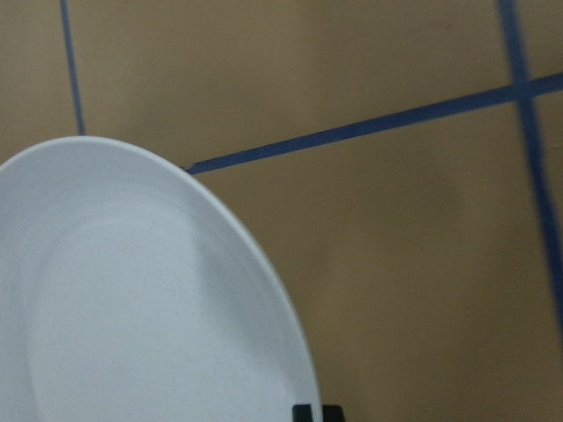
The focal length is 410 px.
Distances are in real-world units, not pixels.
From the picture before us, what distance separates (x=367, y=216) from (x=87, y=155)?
0.19 meters

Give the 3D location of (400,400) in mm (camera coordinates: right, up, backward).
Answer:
(83, -135, -287)

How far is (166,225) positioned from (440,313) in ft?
0.64

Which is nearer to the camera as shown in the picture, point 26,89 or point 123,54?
point 123,54

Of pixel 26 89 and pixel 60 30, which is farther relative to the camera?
pixel 26 89

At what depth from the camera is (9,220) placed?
0.633 feet

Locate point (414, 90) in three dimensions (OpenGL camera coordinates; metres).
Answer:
(0.089, 0.080, -0.274)

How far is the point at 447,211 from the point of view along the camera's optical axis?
268 mm

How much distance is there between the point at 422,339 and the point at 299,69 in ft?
0.71

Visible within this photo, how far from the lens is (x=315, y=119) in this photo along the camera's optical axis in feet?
1.01

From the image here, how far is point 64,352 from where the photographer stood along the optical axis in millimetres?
199

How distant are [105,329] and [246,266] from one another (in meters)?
0.08

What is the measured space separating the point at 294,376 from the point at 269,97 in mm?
226

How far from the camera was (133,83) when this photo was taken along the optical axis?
39.0cm

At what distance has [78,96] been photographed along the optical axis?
42.7cm

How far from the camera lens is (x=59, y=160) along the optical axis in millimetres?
177

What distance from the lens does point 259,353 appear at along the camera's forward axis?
0.544 ft

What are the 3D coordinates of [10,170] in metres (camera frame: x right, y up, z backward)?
(-0.121, 0.017, -0.181)

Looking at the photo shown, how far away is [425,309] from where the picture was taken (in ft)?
0.91

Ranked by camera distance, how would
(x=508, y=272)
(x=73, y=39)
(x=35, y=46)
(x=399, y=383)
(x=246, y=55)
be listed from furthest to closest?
(x=35, y=46)
(x=73, y=39)
(x=246, y=55)
(x=399, y=383)
(x=508, y=272)

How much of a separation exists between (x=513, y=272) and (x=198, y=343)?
0.643 feet

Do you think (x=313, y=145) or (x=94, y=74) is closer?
(x=313, y=145)

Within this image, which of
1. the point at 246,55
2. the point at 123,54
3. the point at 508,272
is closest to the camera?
the point at 508,272
